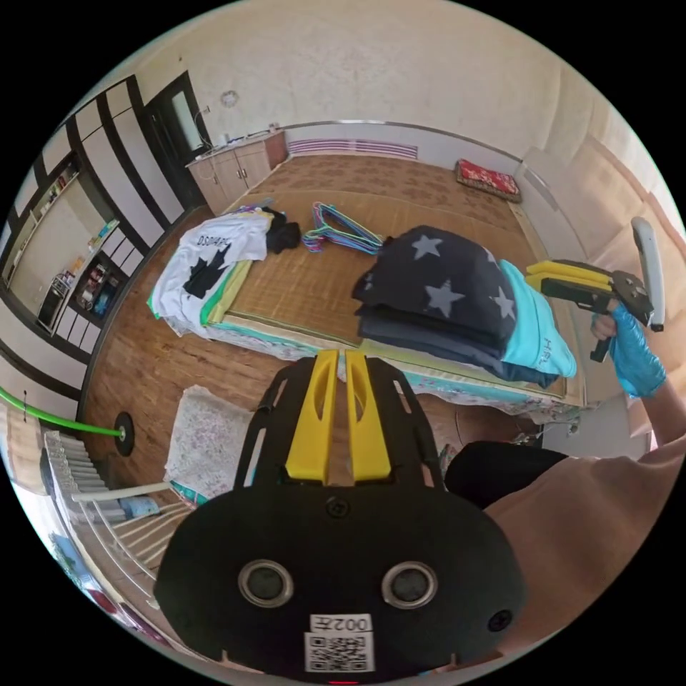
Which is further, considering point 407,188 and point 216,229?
point 407,188

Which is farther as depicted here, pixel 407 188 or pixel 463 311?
pixel 407 188

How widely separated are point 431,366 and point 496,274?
33.6 centimetres

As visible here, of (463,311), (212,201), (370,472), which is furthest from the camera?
(212,201)

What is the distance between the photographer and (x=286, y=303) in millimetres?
701

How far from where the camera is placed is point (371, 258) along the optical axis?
779 millimetres

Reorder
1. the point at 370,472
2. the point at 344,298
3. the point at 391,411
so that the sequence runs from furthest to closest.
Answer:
the point at 344,298
the point at 391,411
the point at 370,472

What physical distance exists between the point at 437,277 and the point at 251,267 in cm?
77.4

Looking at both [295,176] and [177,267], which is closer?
[177,267]

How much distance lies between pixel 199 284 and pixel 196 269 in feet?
0.412

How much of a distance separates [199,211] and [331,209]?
315.8 cm

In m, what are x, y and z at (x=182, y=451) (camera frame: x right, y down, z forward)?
(-0.610, 0.373, 0.540)

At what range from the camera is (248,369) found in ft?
3.798

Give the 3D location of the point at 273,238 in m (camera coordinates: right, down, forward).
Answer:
(-0.329, -0.494, 0.780)

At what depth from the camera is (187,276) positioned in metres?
0.708

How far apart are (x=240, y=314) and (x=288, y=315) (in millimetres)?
197

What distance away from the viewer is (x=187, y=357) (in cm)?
121.1

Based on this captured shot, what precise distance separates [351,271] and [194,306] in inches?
25.20

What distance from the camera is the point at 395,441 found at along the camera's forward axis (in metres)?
0.070

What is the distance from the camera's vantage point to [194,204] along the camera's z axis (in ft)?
7.373

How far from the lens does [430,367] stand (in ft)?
1.973

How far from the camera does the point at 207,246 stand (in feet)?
2.620

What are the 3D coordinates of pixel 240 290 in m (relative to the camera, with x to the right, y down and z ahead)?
(-0.438, -0.244, 0.738)
